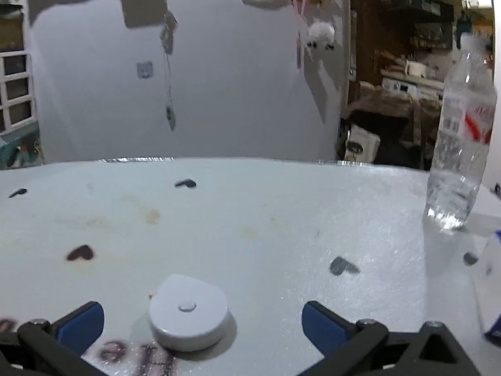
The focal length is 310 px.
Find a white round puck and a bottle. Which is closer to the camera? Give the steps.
White round puck: pixel (188, 311), depth: about 18.2 cm
Bottle: pixel (456, 171), depth: about 24.8 cm
Compare the depths: 18.2 < 24.8
Closer to the camera: white round puck
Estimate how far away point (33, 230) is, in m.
0.299
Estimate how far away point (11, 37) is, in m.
0.758
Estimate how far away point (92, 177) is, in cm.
41.7
